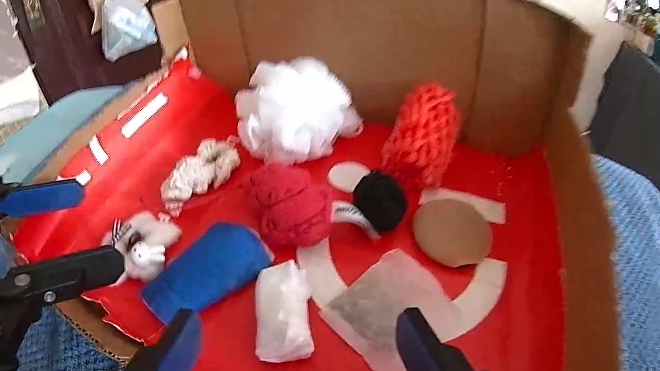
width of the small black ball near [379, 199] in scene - 37 mm
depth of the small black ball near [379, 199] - 198 mm
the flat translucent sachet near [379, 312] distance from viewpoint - 170 mm
